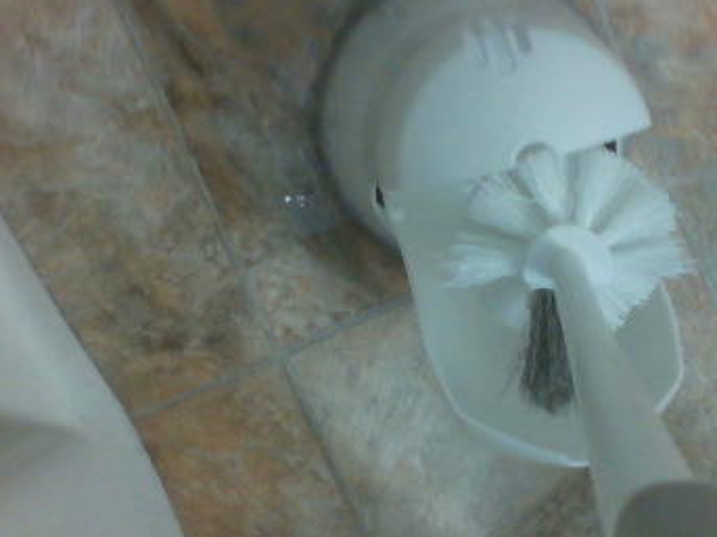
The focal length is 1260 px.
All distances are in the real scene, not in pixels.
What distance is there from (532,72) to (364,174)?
0.14 m

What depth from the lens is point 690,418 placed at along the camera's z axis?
59.4 cm

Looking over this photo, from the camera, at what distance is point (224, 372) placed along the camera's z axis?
587mm

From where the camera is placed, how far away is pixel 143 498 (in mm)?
579

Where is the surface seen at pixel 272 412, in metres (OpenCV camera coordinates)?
(-0.040, 0.067, 0.591)

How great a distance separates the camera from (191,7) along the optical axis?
55.8cm

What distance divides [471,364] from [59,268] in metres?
0.22

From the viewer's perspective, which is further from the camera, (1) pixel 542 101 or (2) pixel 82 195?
(2) pixel 82 195

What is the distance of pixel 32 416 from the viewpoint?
0.57m

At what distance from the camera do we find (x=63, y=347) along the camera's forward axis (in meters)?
0.57

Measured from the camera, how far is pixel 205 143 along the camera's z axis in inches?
22.41

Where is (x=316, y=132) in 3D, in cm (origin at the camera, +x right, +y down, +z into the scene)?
(-1.9, -6.1, 56.8)

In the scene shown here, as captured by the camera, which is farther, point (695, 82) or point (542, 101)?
point (695, 82)

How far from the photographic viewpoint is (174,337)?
0.58 m

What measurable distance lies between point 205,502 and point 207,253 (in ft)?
0.39

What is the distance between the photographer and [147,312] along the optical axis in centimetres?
58.2

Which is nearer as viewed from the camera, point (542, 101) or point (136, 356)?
point (542, 101)

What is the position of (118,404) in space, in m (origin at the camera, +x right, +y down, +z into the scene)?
(-0.110, 0.062, 0.587)

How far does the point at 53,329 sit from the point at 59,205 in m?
0.06

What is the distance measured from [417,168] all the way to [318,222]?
177 mm
